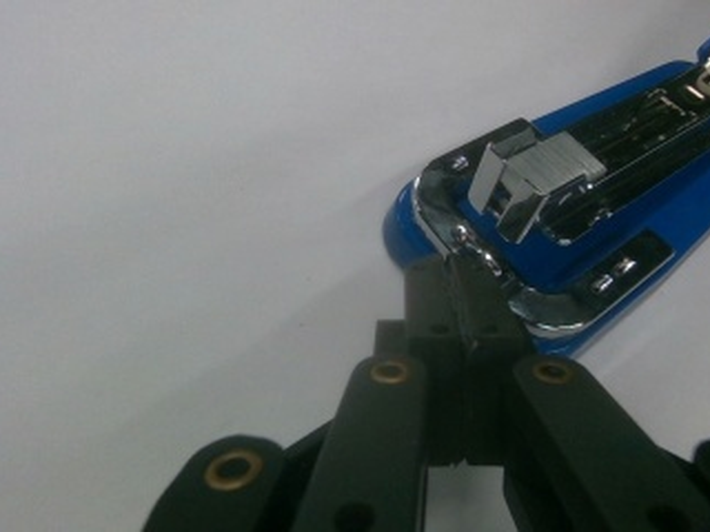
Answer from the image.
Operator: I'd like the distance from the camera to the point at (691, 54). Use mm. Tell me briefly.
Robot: Roughly 180 millimeters from the viewpoint.
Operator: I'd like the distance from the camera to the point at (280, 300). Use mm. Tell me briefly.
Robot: Roughly 114 millimeters from the viewpoint.
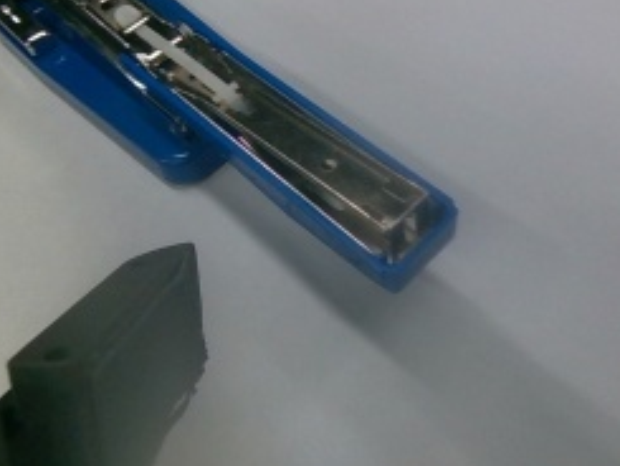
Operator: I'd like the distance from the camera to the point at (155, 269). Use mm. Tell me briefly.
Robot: Roughly 87 millimeters from the viewpoint.
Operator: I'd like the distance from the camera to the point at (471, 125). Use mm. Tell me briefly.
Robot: Roughly 178 millimeters from the viewpoint.
